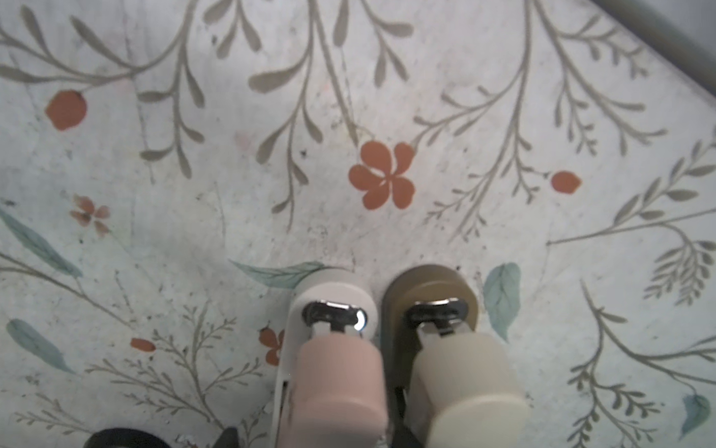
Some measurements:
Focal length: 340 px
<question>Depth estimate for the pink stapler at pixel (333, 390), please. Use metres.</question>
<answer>0.069 m, roughly.</answer>
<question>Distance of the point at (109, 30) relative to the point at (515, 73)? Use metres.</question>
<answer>Approximately 0.094 m.</answer>
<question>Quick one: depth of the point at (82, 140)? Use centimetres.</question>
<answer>8.0 cm from the camera.</answer>
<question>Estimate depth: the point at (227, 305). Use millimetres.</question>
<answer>It's roughly 105 mm from the lens.</answer>
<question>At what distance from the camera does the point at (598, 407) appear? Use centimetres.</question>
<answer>14.5 cm from the camera.</answer>
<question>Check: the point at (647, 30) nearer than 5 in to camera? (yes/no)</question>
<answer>Yes</answer>
